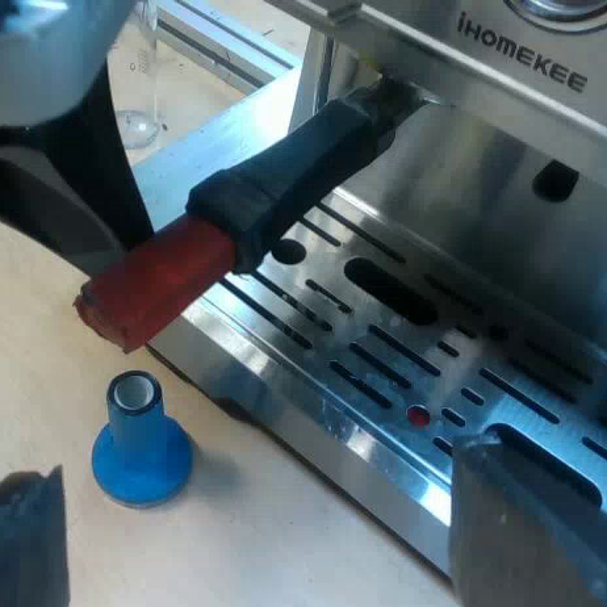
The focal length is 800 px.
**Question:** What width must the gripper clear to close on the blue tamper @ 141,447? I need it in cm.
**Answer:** 4.8

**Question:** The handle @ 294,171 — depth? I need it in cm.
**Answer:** 25.7

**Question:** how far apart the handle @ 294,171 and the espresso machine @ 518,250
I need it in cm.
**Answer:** 18.6

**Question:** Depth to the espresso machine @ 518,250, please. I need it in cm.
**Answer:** 39.9

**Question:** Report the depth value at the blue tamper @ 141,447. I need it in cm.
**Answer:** 37.8

